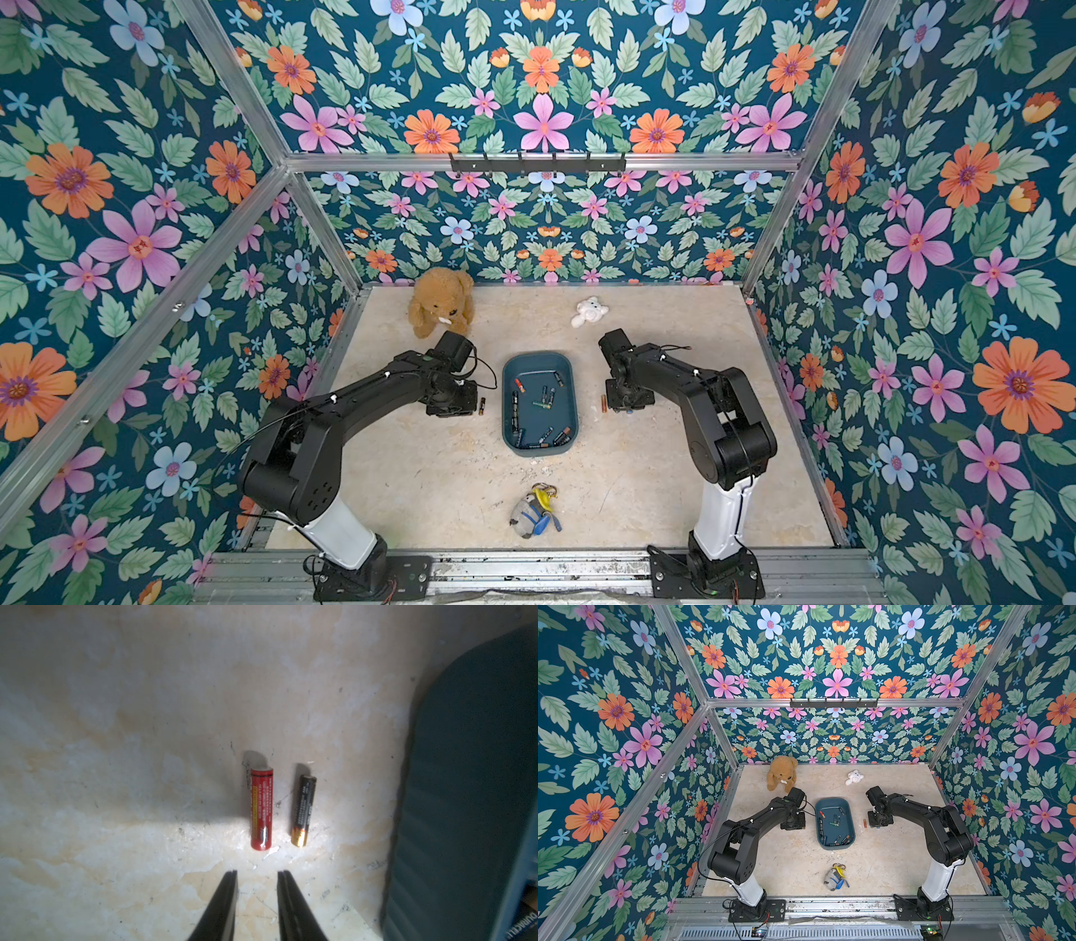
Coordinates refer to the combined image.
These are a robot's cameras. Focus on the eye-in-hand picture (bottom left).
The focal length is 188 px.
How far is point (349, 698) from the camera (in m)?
0.111
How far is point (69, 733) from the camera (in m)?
0.103
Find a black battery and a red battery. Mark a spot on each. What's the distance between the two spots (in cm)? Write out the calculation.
Black battery: at (303, 811), depth ≈ 11.5 cm
Red battery: at (262, 808), depth ≈ 10.9 cm
Difference in the image plane ≈ 2.6 cm
Depth difference = 11.5 - 10.9 = 0.6 cm
Total distance = √(difference in the image plane² + depth difference²) = √(2.6² + 0.6²) = 2.7 cm
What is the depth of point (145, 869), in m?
0.125
